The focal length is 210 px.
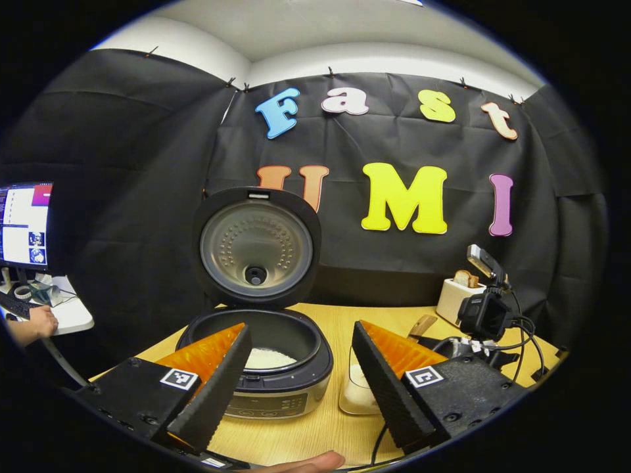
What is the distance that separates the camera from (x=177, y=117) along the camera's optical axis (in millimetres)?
655

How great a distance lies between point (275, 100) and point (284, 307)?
1.068 metres

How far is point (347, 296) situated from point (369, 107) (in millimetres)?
903

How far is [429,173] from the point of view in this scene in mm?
656

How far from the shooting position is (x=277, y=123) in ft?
2.767

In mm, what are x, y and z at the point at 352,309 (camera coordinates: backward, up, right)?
(-702, -299, 136)

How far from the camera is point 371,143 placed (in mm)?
724

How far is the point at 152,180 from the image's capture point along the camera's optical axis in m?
0.645

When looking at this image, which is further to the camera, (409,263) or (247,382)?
(409,263)

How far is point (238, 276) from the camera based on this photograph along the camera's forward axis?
34.9cm

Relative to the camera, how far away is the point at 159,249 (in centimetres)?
70.4

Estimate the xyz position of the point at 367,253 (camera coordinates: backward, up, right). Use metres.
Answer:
(-0.736, -0.068, 0.189)

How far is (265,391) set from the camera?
0.144m

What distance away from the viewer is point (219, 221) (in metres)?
0.306

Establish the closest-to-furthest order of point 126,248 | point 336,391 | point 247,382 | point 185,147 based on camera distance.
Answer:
point 247,382 < point 336,391 < point 126,248 < point 185,147

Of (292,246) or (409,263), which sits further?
(409,263)

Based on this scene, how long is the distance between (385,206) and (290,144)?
50.2 cm

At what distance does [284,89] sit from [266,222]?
100.4 centimetres

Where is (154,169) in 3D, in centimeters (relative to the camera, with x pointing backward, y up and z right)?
(-64.3, 32.8, -67.6)

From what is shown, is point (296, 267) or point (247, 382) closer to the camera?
point (247, 382)

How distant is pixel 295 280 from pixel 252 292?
0.270 ft

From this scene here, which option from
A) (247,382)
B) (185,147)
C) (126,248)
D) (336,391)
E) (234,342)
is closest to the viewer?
(234,342)

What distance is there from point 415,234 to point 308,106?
2.593 ft
